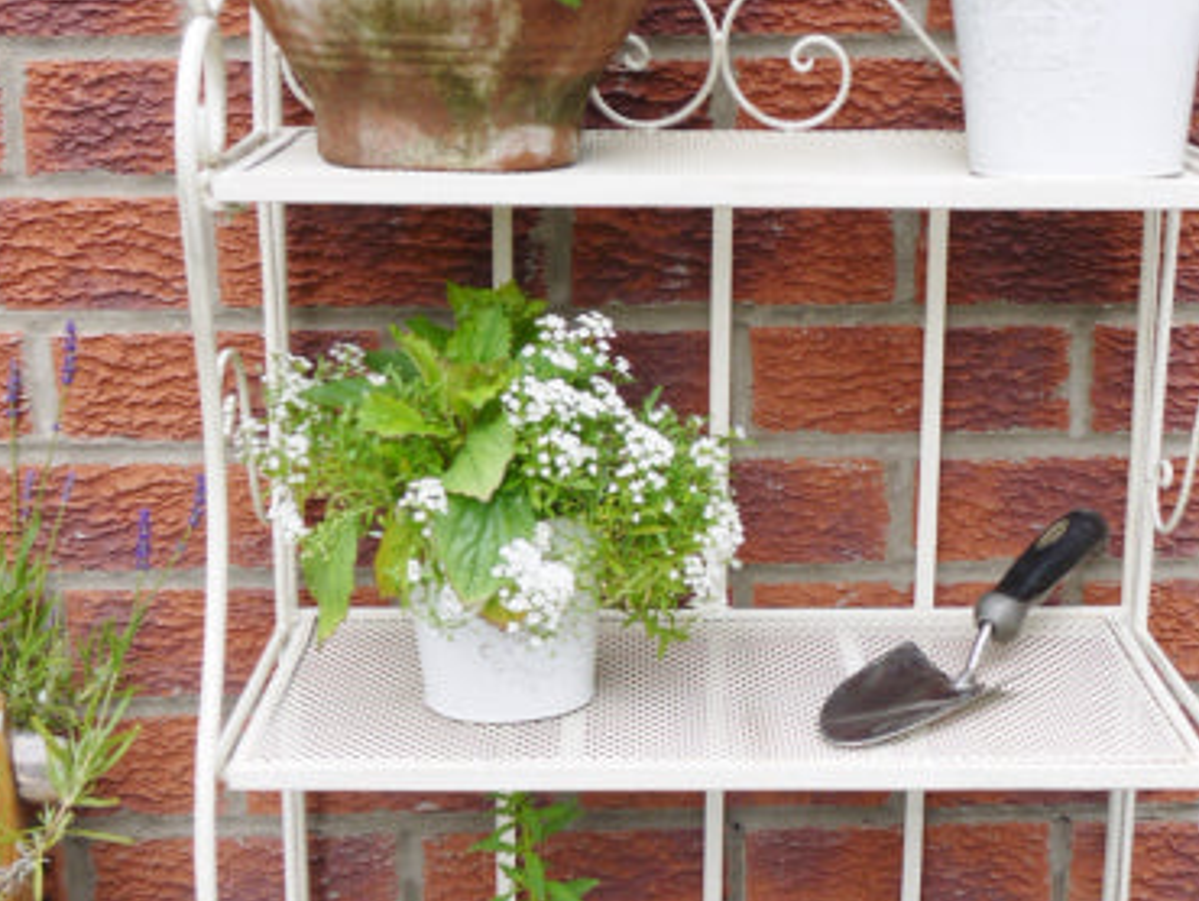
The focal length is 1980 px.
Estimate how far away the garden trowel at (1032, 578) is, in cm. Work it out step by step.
Edge pixels: (823, 741), (1107, 528)
Actual size ≈ 26.3 cm
Size in the image = √((1107 − 823)² + (741 − 528)²) = 355 px
Distance from the camera = focal length × actual size ÷ size in the image = 1980 × 26.3 ÷ 355 = 146.7 cm
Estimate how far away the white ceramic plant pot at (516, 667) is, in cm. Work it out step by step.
Edge pixels: (420, 671), (597, 665)
Actual size ≈ 12.6 cm
Size in the image = √((597 − 420)² + (671 − 665)²) = 177 px
Distance from the camera = focal length × actual size ÷ size in the image = 1980 × 12.6 ÷ 177 = 140.9 cm
